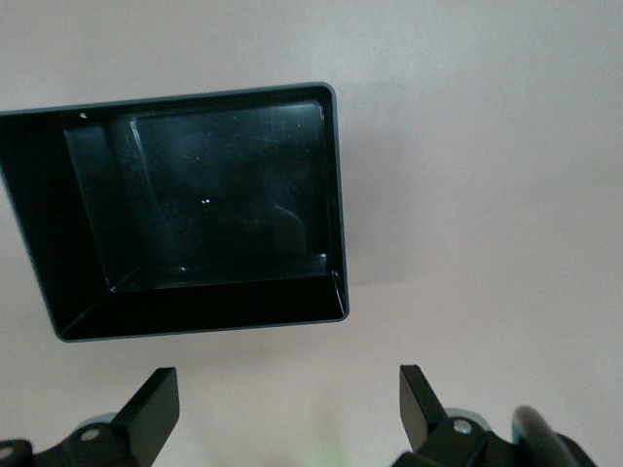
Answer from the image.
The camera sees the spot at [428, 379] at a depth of 55.3 centimeters.
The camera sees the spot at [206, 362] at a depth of 54.5 centimeters.
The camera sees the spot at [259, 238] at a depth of 48.3 centimeters.
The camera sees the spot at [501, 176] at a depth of 45.8 centimeters.
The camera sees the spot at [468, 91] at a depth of 42.8 centimeters.
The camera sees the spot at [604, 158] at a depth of 45.1 centimeters.
